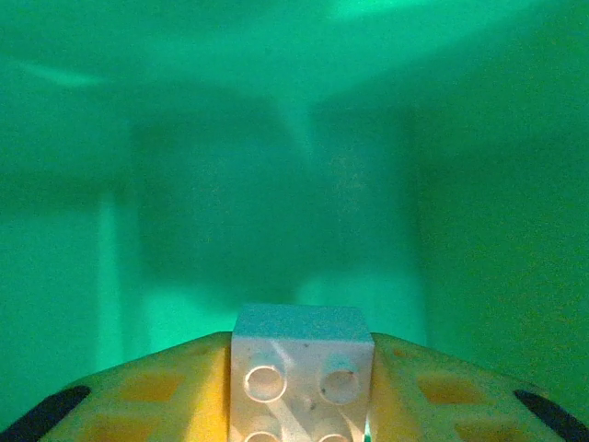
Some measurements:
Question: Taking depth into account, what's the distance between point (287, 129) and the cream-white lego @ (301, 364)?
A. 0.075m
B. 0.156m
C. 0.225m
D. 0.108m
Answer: A

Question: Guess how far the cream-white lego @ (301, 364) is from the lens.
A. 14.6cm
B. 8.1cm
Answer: B

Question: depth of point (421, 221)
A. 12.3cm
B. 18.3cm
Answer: A

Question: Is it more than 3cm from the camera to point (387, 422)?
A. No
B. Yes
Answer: B

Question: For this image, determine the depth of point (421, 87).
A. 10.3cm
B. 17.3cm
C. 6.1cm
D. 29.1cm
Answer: A

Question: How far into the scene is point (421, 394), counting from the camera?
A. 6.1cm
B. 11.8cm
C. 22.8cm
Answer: A

